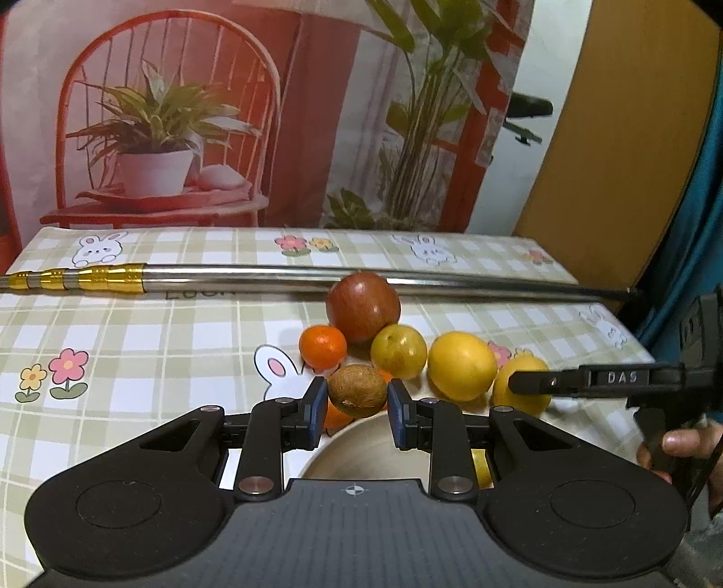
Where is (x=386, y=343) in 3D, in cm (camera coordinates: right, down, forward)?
(2.4, 3.0, 26.1)

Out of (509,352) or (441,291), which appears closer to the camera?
(509,352)

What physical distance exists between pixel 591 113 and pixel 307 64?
53.9 cm

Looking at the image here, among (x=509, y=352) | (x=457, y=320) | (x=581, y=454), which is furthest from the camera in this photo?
(x=457, y=320)

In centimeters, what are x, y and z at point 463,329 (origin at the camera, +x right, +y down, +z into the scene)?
(11.8, 2.6, 35.4)

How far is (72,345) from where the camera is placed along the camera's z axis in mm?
217

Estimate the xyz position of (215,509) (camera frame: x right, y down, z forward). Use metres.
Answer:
(-0.026, 0.038, 0.050)

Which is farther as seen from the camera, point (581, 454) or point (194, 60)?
point (194, 60)

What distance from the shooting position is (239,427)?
0.093 metres

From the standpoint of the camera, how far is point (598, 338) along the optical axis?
1.315ft

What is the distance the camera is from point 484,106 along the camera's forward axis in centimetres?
60.6

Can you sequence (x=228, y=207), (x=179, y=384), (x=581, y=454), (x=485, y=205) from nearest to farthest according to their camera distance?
(x=581, y=454) → (x=179, y=384) → (x=228, y=207) → (x=485, y=205)

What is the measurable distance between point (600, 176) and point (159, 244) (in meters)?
0.757

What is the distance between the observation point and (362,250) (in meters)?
0.441

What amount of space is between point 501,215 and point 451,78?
736 mm

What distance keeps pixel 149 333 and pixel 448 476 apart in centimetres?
27.7

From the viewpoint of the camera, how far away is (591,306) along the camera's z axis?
1.533 ft

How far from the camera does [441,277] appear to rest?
0.376m

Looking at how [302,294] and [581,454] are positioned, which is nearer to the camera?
[581,454]

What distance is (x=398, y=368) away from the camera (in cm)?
25.4

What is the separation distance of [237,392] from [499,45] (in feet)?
2.563

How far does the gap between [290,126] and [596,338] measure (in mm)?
600

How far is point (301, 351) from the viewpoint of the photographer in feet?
0.855
